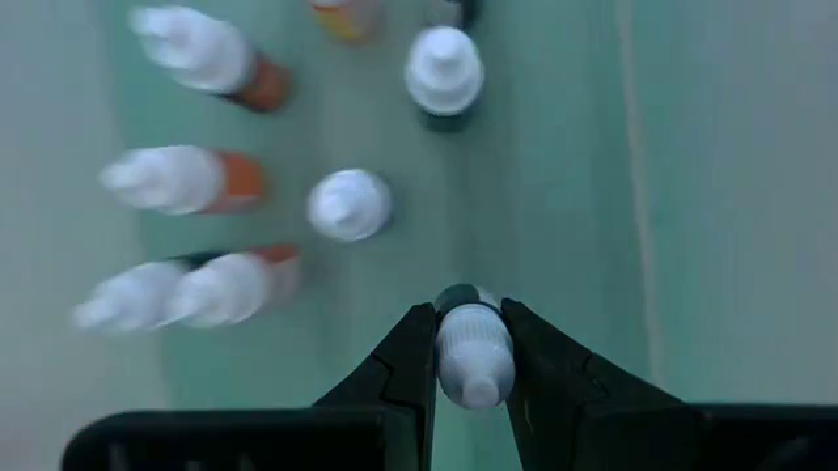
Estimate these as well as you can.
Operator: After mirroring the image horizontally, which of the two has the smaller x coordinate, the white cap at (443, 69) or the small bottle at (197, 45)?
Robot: the white cap
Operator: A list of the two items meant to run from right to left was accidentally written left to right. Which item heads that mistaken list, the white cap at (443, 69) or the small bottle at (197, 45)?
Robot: the small bottle
